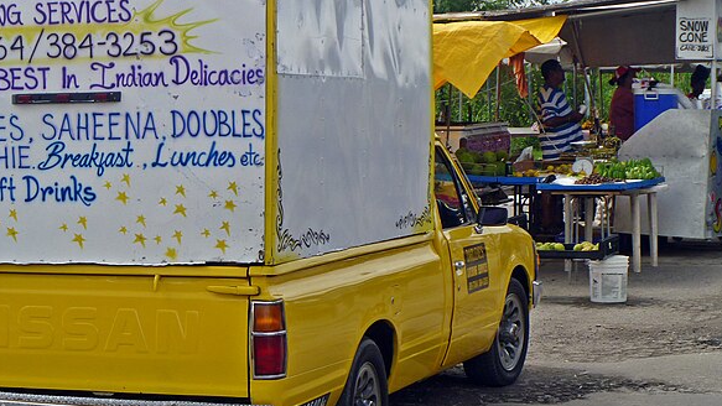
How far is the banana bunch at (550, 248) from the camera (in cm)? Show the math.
Opposite edges: (536, 248), (565, 248)
True size ≈ 29.8 cm
Apparent size = 565 − 536 = 29 px
Focal length ≈ 1380 px
Depth = focal length × true size ÷ apparent size = 1380 × 29.8 ÷ 29 = 1418.1 cm
